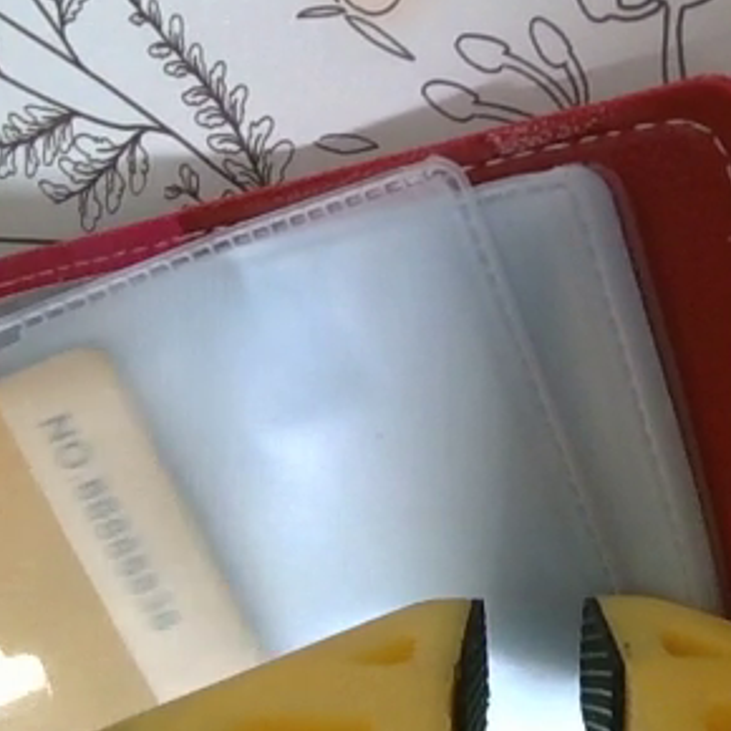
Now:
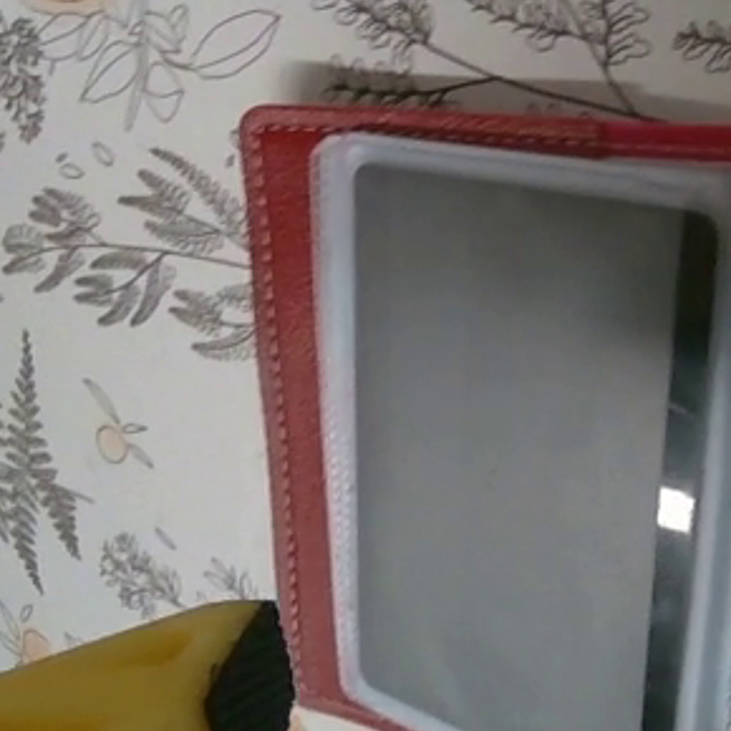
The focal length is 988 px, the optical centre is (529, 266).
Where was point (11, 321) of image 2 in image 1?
out of view
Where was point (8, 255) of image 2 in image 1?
out of view
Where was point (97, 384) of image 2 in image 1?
out of view
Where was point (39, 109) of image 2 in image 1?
out of view
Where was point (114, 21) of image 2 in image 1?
out of view
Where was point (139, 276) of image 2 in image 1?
out of view
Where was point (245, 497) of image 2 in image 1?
out of view
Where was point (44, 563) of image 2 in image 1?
out of view
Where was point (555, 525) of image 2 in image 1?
out of view
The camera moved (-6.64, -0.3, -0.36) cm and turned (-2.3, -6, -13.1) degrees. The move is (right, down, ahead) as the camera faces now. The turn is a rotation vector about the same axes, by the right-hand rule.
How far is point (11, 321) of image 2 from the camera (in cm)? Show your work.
Same point in image 1: out of view, so can't triangulate
Depth by eye ≈ 20.3 cm
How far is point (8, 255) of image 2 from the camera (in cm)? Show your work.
Same point in image 1: out of view, so can't triangulate
Depth by eye ≈ 19.9 cm
